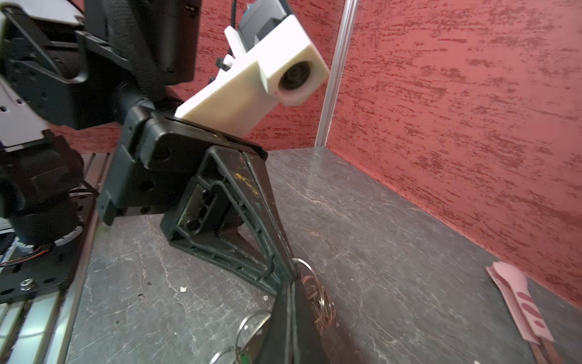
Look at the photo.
Estimate the camera's range to point x=524, y=214. I need it in cm. Number only.
Answer:
42.2
Distance from camera: which is greater, point x=512, y=69 or point x=380, y=69?
Answer:
point x=380, y=69
Point x=395, y=251 is how far from point x=326, y=56? I need it in cm. Number only.
Answer:
66.9
depth from camera for point x=395, y=251
I need it in cm. Number only.
Answer:
41.4
